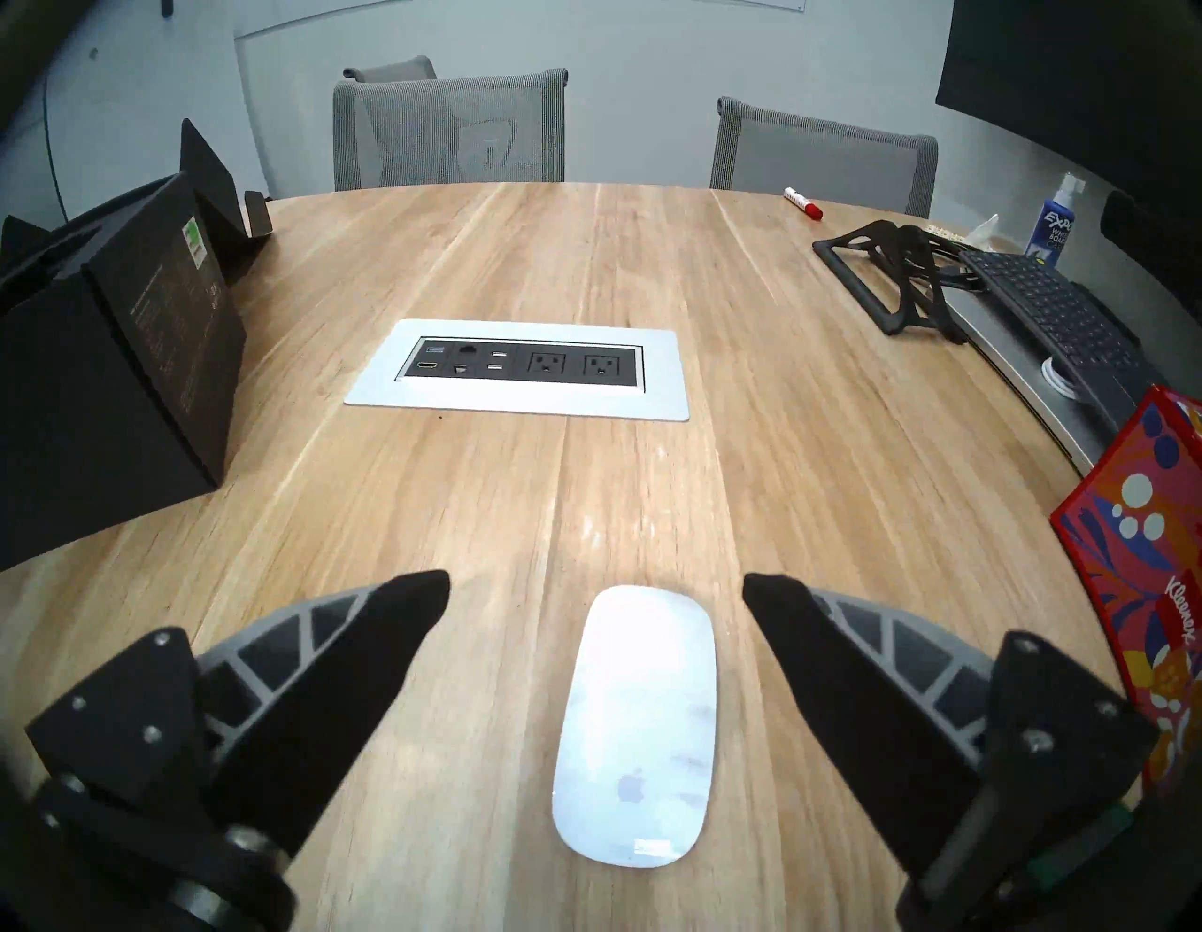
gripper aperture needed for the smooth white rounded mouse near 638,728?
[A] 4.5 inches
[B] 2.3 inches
B
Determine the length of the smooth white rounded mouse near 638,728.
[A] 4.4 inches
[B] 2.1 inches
A
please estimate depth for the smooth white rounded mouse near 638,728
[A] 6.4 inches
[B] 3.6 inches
A
